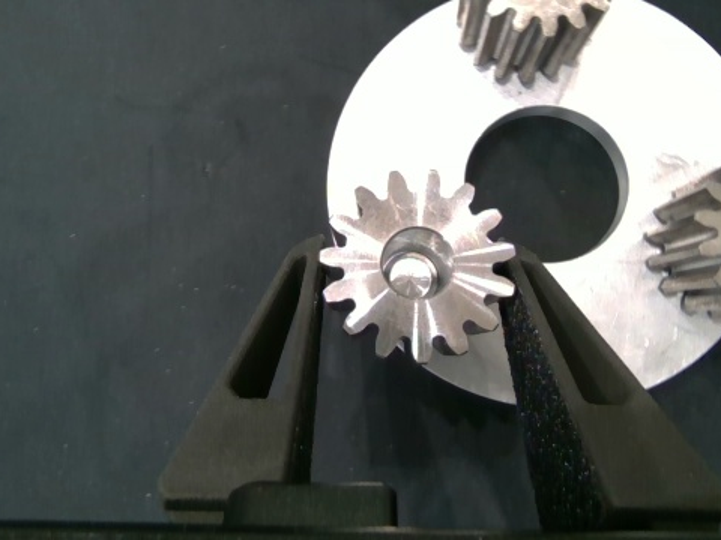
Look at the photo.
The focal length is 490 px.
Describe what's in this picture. A black two-finger gripper is holding a small metal gear over a silver ring-shaped plate with two other gears on it, all above a dark surface.
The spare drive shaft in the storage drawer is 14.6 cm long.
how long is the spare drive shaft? The spare drive shaft is 14.6 cm long.
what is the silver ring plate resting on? It's lying on a dark, flat surface.
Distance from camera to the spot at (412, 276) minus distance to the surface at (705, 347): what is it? Around -4 centimeters, I think.
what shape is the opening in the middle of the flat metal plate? Round, a circular hole
